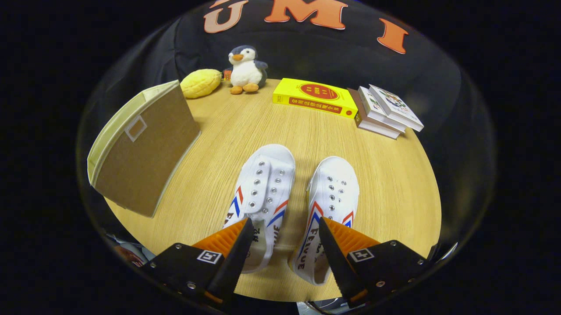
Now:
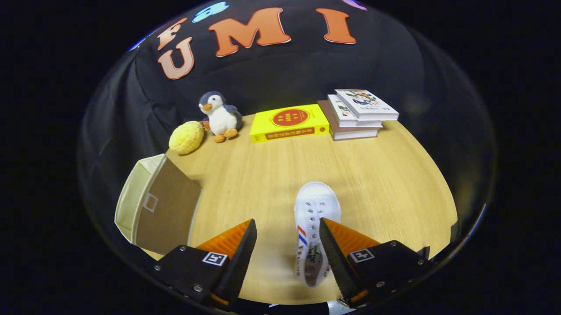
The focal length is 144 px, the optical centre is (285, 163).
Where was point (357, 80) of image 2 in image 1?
[391, 84]
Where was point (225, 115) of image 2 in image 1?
[253, 69]
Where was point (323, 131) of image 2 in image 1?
[348, 115]
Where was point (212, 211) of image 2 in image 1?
[204, 162]
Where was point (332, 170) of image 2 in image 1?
[352, 153]
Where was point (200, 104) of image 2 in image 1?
[231, 53]
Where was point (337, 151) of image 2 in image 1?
[359, 138]
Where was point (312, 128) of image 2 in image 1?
[339, 108]
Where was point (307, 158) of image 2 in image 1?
[329, 133]
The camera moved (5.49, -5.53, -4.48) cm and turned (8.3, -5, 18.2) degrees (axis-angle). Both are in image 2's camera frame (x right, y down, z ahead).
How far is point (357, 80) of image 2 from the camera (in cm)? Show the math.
In image 1: (391, 84)
Lens distortion: too large to triangulate
Estimated depth ≈ 51.3 cm
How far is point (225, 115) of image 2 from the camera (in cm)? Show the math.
In image 1: (253, 69)
Lens distortion: too large to triangulate
Estimated depth ≈ 49.4 cm
